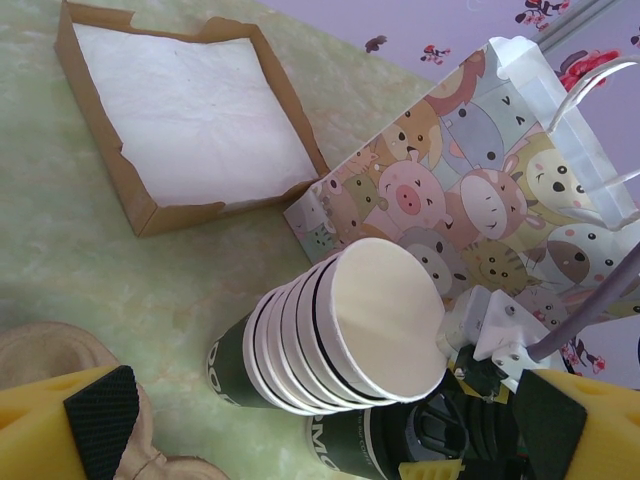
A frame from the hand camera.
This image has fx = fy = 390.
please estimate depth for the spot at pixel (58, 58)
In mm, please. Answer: 359
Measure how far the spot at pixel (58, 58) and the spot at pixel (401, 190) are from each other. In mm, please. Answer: 336
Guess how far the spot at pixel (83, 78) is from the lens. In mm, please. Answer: 327
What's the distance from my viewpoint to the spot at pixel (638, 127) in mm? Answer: 676
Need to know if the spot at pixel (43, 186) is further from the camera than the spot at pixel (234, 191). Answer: no
